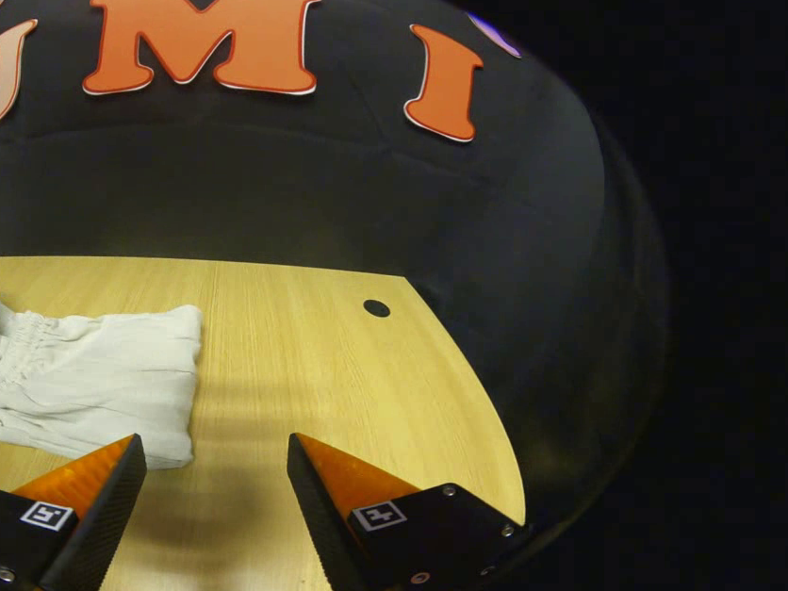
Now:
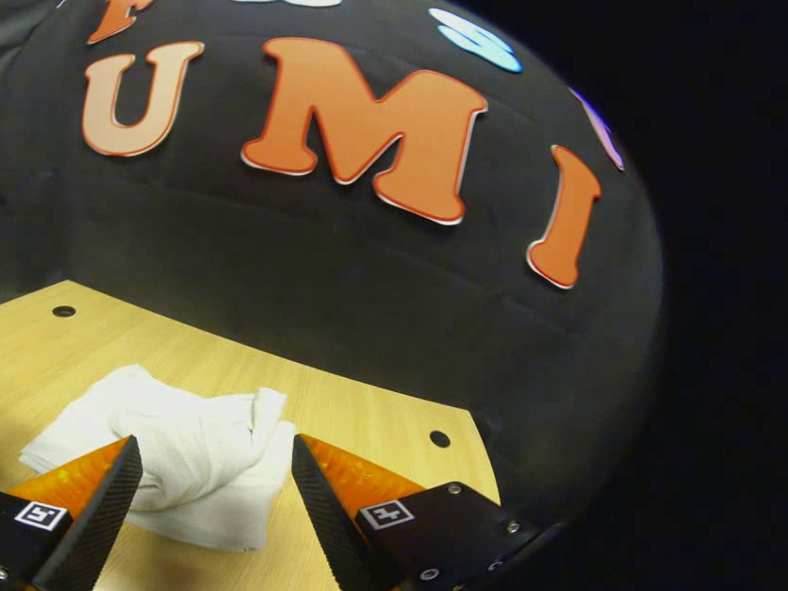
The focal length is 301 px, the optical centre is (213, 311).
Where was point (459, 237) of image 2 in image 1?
[321, 104]
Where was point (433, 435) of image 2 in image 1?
[367, 304]
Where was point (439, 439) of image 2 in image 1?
[376, 309]
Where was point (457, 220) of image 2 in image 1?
[311, 88]
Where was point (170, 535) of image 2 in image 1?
hidden
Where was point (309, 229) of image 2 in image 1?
[164, 133]
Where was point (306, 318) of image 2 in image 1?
[194, 216]
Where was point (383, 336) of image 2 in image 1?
[277, 216]
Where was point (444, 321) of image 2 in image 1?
[336, 188]
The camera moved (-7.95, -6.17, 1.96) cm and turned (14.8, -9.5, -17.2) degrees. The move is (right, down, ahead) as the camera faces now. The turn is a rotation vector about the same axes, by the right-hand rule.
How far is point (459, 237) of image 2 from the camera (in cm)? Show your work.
In image 1: (321, 104)
Lens distortion: too large to triangulate
Estimated depth ~ 34.5 cm
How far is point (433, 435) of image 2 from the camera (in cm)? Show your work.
In image 1: (367, 304)
Lens distortion: too large to triangulate
Estimated depth ~ 40.9 cm
